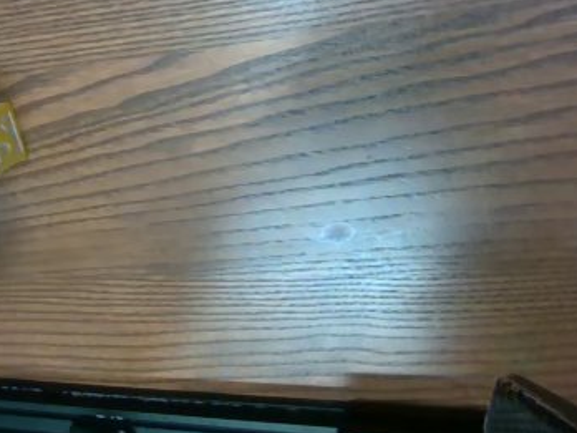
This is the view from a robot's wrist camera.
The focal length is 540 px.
Prompt: What is the distance between the camera and the spot at pixel column 455, row 204? A rough figure will do. Reply in plain English.
Response: Maybe 0.25 m.

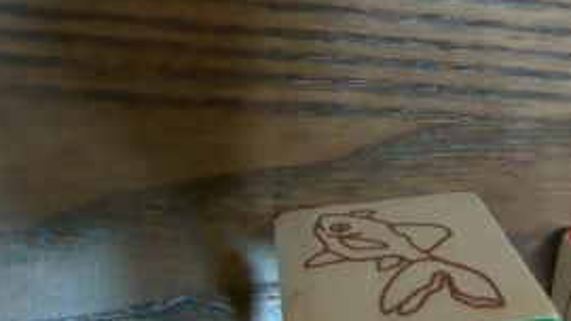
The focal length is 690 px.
Prompt: What is the distance between the camera and the spot at pixel column 322, row 275? A rough figure will do. Reply in plain English.
Response: Maybe 0.08 m.

